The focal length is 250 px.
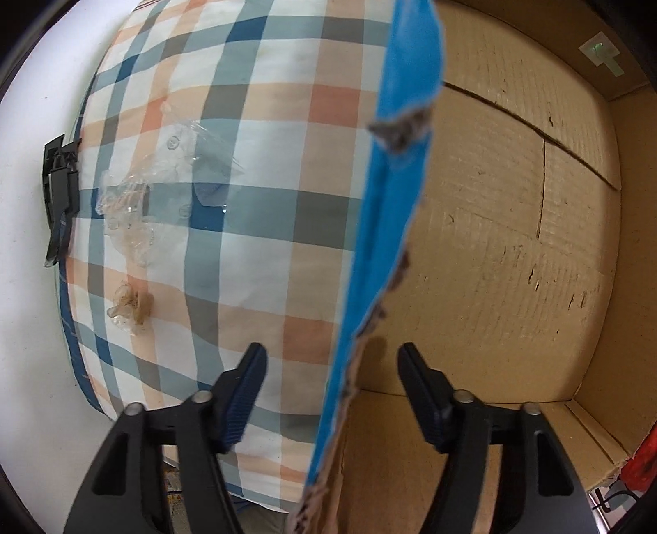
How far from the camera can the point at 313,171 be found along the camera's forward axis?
13.6 cm

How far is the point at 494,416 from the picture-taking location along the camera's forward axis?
0.065 m

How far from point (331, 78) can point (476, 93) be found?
0.343 ft

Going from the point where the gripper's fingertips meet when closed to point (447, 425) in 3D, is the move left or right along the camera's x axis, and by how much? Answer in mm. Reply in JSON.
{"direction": "right", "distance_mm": 38}

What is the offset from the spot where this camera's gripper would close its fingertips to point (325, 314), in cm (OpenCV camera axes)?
(-0.2, -1.3, 2.0)

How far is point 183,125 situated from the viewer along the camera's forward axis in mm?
131

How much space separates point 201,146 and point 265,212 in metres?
0.067

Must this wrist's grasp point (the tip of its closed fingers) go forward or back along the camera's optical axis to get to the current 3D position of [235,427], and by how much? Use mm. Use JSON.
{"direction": "back", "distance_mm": 58}

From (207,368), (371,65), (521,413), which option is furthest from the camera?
(207,368)

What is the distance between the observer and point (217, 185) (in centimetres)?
13.9

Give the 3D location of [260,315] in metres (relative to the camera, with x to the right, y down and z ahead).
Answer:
(-0.043, 0.023, 0.153)

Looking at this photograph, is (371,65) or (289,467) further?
(289,467)

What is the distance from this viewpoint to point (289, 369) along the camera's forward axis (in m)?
0.158

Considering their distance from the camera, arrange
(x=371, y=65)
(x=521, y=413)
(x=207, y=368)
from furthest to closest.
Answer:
1. (x=207, y=368)
2. (x=371, y=65)
3. (x=521, y=413)

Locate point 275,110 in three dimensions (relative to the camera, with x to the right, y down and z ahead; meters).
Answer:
(-0.033, -0.105, 0.129)

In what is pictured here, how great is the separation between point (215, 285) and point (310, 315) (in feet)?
0.212

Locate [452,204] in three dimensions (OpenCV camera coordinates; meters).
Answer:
(0.079, -0.048, 0.142)

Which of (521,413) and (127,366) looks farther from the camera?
(127,366)

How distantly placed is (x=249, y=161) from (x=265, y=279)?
74mm

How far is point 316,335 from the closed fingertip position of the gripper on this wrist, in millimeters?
24

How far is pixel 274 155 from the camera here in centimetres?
13.5

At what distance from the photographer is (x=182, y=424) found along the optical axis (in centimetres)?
5.8

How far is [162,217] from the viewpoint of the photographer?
14.2cm

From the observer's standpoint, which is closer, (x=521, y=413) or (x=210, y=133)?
(x=521, y=413)

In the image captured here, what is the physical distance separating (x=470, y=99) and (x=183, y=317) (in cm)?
25.8

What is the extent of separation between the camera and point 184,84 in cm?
12.4

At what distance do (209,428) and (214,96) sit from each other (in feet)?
0.619
